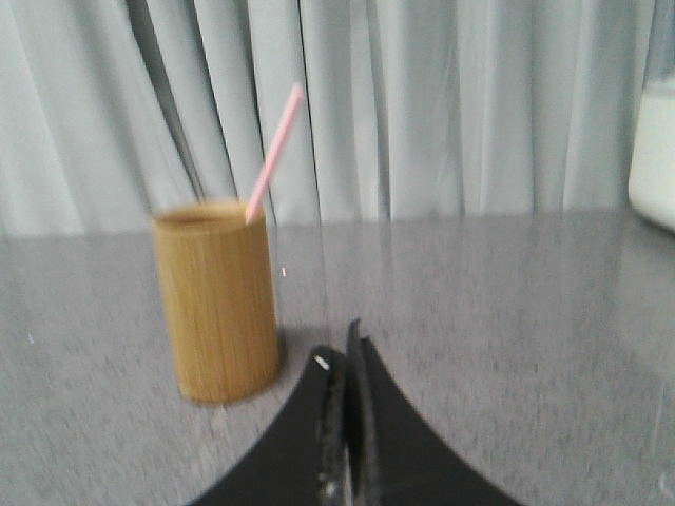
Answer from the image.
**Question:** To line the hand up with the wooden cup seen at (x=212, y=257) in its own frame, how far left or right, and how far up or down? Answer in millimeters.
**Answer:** left by 86, down by 62

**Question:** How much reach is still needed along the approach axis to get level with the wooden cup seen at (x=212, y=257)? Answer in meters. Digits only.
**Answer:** 0.224

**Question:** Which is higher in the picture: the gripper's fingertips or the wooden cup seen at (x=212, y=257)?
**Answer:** the wooden cup seen at (x=212, y=257)

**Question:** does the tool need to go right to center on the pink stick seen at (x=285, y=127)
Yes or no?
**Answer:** no

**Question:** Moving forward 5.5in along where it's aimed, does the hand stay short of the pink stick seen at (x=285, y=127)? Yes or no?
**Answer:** yes

